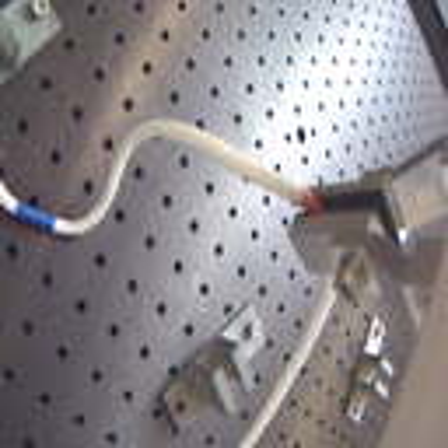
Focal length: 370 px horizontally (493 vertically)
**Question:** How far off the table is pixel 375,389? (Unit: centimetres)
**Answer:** 2.7

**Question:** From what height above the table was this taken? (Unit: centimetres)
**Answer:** 22.7

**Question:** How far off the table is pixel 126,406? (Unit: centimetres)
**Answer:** 0.0

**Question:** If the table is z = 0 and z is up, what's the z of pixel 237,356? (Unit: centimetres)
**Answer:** 2.8

